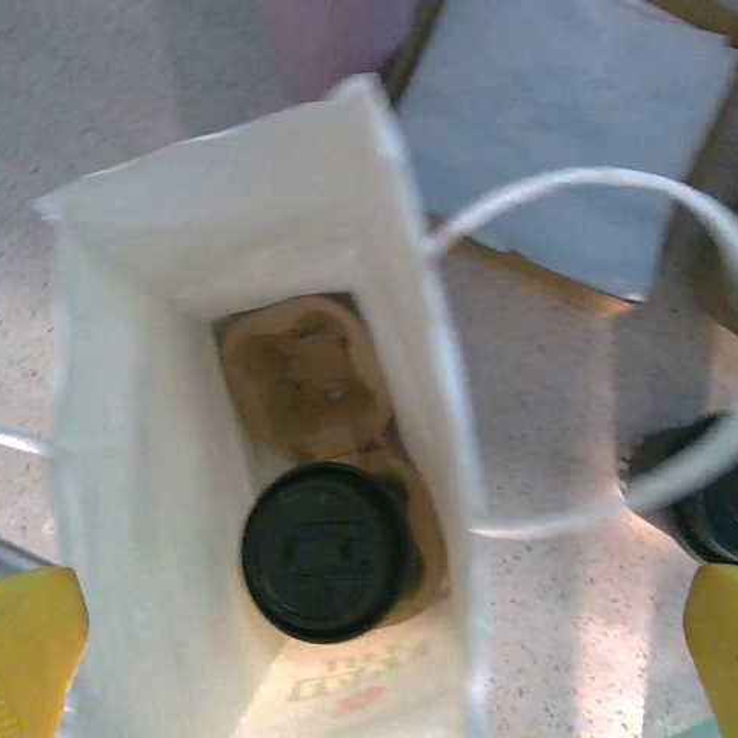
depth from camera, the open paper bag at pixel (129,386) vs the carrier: closer
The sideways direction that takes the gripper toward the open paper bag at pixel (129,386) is left.
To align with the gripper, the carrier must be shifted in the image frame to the right.
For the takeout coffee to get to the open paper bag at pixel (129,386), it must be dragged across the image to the left.
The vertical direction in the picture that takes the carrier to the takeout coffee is down.
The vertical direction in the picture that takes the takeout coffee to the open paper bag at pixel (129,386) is up.
